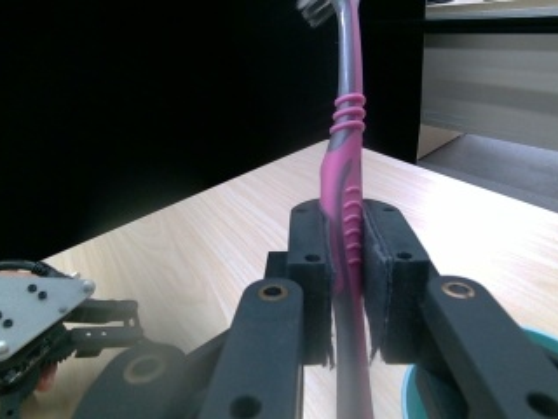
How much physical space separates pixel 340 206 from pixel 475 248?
1.085ft

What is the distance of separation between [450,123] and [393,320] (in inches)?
75.24

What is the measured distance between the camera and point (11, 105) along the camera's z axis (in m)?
0.653

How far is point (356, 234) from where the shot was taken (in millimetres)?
91

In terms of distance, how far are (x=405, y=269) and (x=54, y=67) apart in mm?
753

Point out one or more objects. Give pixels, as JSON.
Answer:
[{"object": "toothbrush", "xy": [344, 131]}]

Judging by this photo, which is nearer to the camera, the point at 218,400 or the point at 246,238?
the point at 218,400

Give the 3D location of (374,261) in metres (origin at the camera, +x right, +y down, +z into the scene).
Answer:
(0.021, 0.011, 0.081)

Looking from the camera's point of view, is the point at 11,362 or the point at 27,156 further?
the point at 27,156

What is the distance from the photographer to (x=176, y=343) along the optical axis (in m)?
0.344

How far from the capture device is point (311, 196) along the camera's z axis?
1.730ft

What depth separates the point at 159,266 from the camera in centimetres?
45.8

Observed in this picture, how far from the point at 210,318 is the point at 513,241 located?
0.308 m

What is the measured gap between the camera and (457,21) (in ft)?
3.554

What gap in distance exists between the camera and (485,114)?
157.4cm

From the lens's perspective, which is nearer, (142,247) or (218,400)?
(218,400)

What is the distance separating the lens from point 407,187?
49.7 centimetres

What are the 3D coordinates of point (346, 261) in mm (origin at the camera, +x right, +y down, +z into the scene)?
(17, 13, 92)
